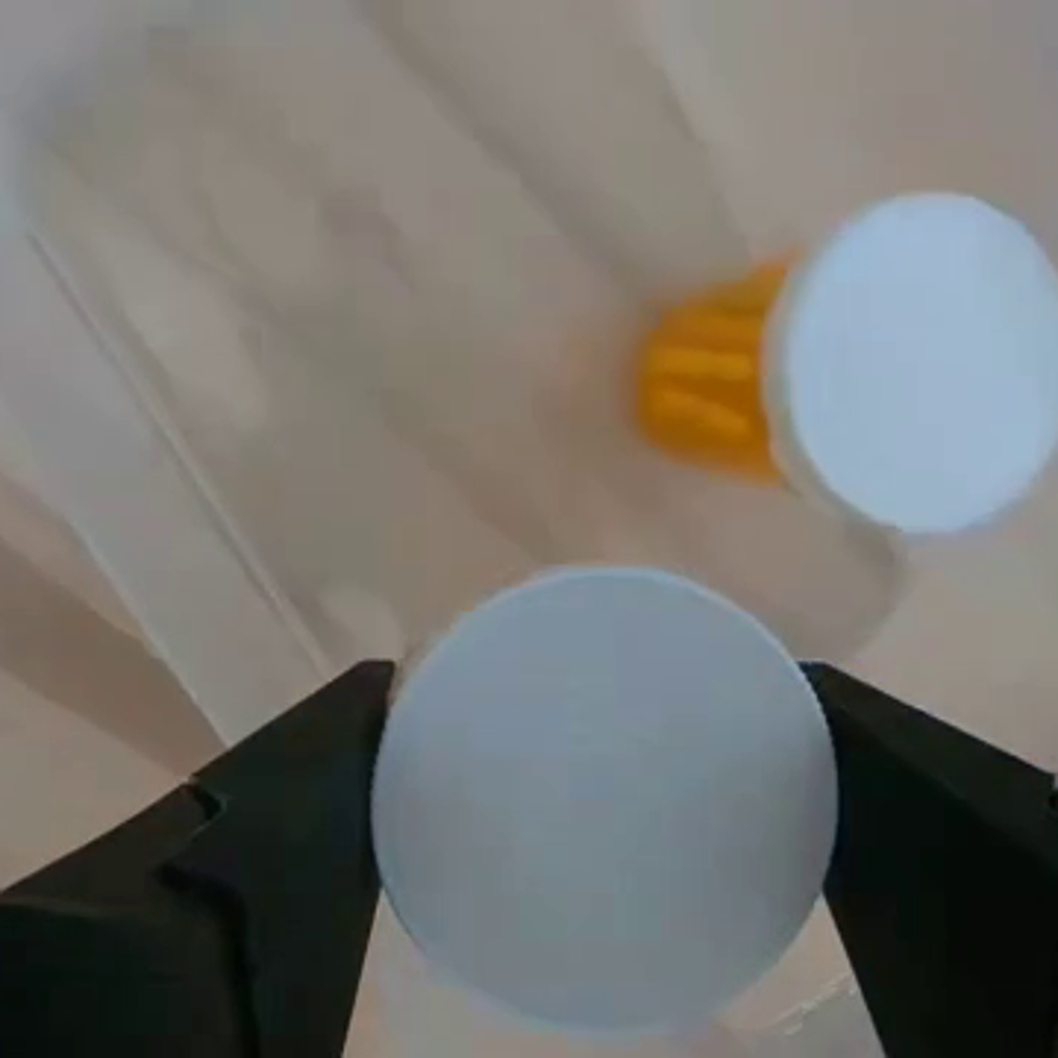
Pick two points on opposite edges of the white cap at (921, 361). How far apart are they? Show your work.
Actual size ≈ 4.5 cm
Edges: (921, 195), (921, 530)
Size in pixels = 530 - 195 = 335 px
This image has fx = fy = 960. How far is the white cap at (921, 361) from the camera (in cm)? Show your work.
Distance from the camera = focal length × actual size / size in pixels = 960 × 4.5 / 335 = 12.9 cm
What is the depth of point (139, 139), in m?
0.170
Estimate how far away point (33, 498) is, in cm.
17.6
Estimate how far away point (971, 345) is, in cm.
12.9
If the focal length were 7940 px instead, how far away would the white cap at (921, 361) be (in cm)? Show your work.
Distance from the camera = focal length × actual size / size in pixels = 7940 × 4.5 / 335 = 106.7 cm
